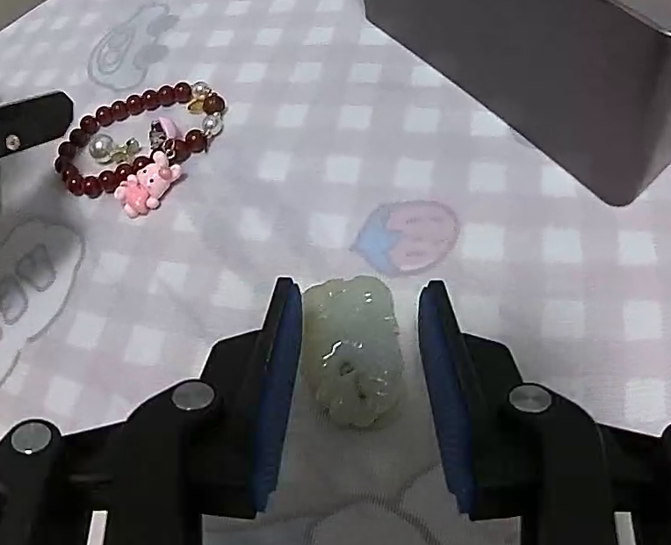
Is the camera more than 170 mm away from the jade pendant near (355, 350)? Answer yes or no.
no
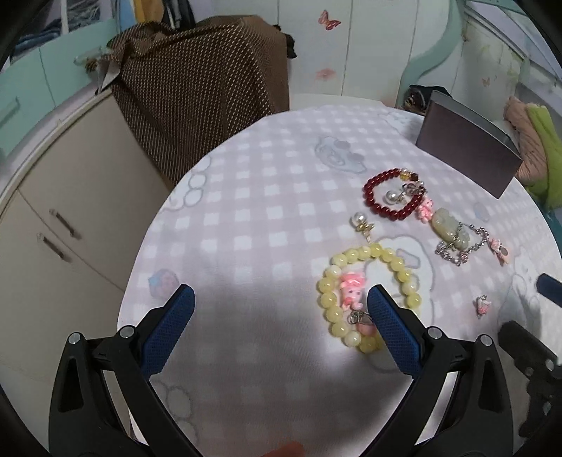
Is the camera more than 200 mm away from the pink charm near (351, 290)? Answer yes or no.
no
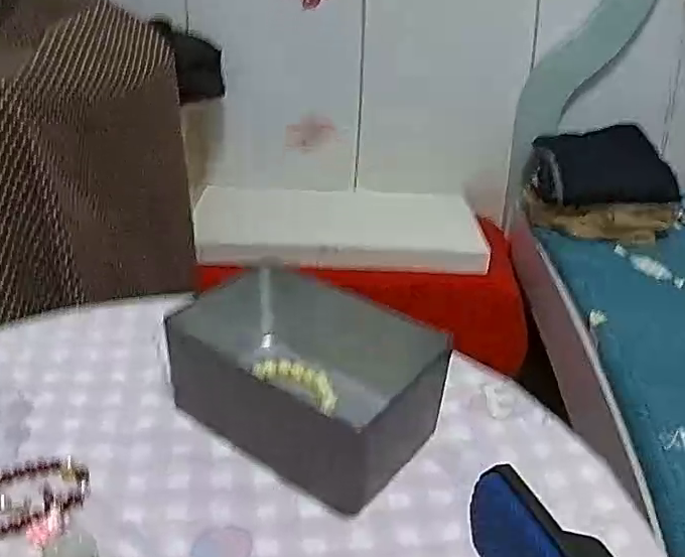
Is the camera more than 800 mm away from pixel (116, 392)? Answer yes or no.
no
